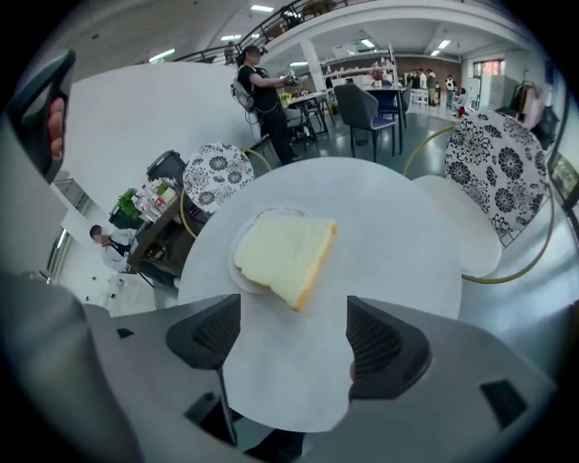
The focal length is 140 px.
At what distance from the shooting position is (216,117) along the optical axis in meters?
2.127

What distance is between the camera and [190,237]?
1153 millimetres

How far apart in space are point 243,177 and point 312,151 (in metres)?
1.640

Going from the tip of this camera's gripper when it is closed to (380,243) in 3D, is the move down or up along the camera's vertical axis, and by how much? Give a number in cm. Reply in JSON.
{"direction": "up", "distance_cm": 3.5}

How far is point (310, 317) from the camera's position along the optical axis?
0.479ft

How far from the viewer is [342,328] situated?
128 millimetres

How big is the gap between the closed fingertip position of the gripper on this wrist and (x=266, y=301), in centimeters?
8.6

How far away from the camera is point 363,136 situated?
157.0 cm

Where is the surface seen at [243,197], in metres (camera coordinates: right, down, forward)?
(-0.122, -0.085, 0.343)

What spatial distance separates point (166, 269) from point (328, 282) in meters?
1.415

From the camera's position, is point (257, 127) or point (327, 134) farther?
point (327, 134)

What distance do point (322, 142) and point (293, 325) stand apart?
8.403 feet

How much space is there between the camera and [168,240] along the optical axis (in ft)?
3.711

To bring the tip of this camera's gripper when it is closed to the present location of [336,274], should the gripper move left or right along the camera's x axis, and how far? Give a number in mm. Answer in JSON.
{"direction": "right", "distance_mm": 66}

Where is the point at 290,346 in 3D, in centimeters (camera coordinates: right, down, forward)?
(0.0, 13.8, 13.3)

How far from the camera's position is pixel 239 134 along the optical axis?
2.655 metres

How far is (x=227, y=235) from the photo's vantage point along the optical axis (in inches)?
10.96

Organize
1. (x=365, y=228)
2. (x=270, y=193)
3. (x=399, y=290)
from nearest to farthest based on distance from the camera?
(x=399, y=290), (x=365, y=228), (x=270, y=193)

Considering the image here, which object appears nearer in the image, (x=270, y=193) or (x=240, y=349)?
(x=240, y=349)

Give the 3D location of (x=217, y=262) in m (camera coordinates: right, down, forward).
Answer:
(-0.141, 0.063, 0.244)

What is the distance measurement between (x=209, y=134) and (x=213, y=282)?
313.2 cm

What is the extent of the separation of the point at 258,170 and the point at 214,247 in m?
2.412

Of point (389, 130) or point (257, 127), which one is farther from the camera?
point (389, 130)

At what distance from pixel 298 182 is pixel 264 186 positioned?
3.69 inches

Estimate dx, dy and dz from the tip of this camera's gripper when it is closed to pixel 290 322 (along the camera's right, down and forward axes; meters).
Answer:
(0.007, 0.060, 0.043)

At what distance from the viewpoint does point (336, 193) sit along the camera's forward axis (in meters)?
0.243

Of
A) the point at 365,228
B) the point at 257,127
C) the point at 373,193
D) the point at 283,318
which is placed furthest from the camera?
the point at 257,127
